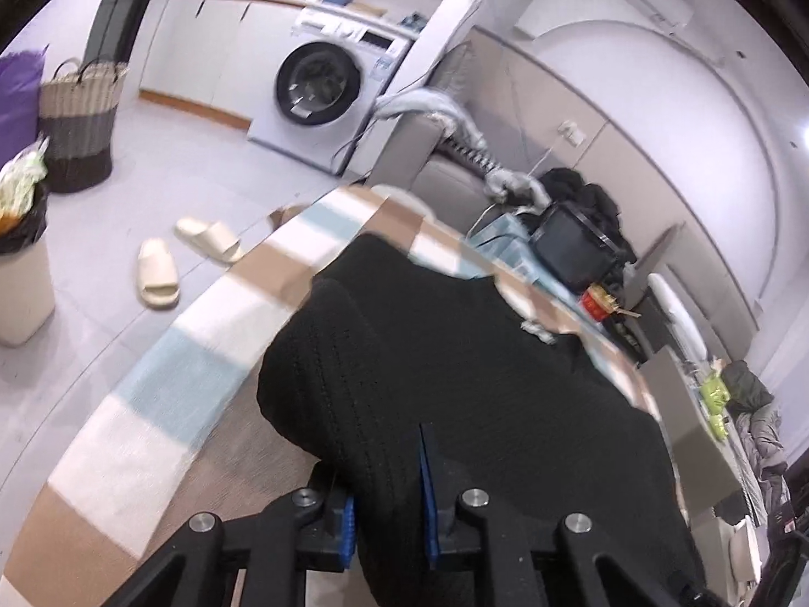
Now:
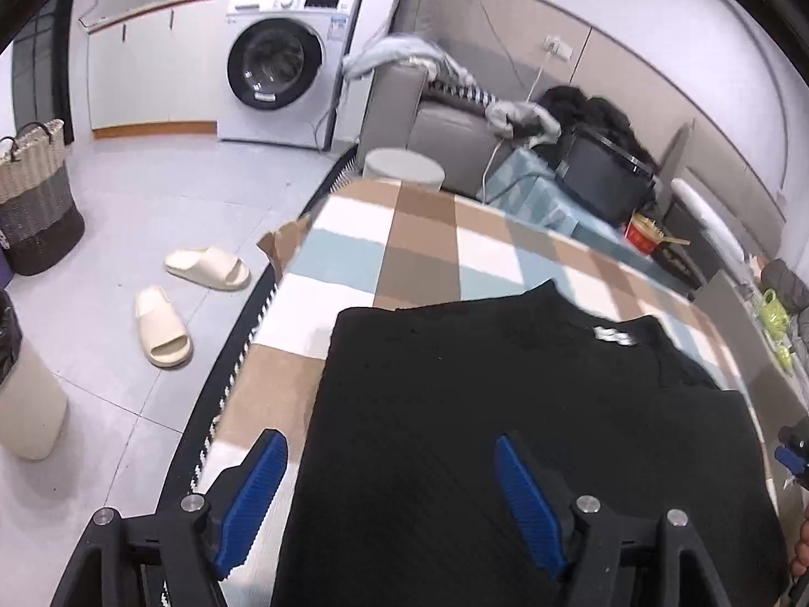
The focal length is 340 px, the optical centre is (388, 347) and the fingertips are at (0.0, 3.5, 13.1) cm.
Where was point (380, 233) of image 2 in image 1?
[361, 219]
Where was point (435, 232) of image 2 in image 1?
[401, 230]
